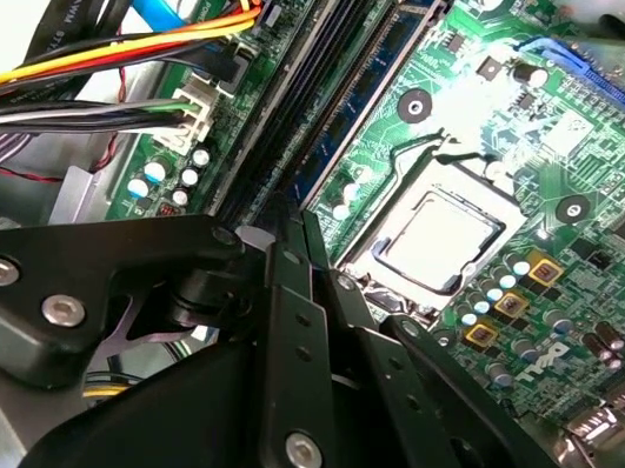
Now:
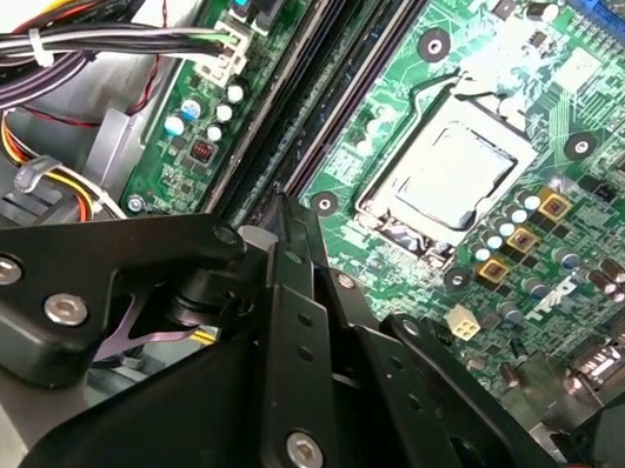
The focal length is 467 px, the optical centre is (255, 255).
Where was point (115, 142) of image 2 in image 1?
[80, 198]
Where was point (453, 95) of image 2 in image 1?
[436, 157]
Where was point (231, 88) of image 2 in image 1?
[195, 152]
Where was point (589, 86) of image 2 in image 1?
[581, 149]
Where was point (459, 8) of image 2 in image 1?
[441, 69]
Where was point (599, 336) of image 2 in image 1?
[594, 398]
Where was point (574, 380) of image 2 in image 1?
[568, 441]
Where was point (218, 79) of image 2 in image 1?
[179, 147]
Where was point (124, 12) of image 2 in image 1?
[68, 88]
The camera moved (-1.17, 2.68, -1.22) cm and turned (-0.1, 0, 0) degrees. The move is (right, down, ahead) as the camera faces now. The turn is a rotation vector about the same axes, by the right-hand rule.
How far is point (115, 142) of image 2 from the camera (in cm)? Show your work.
In image 1: (80, 198)
Lens distortion: small
With the camera's turn undone = (80, 198) rotated by (0.1, 0, 0) degrees = (80, 197)
Shift in y = 197 - 142 = 55 px
Pixels from centre = 197 - 255 = -58 px
Depth = (focal length * move down - pixels from centre * move ahead) / shift = (467 * 2.68 - (-58) * (-1.22)) / 55 = (1251.56 - 70.76) / 55 = 1180.8 / 55 = 21.5 cm
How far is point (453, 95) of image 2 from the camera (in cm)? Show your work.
In image 1: (436, 157)
Lens distortion: small
With the camera's turn undone = (436, 157) rotated by (0.1, 0, 0) degrees = (436, 156)
Shift in y = 156 - 95 = 61 px
Pixels from centre = 156 - 255 = -99 px
Depth = (focal length * move down - pixels from centre * move ahead) / shift = (467 * 2.68 - (-99) * (-1.22)) / 61 = (1251.56 - 120.78) / 61 = 1130.78 / 61 = 18.5 cm
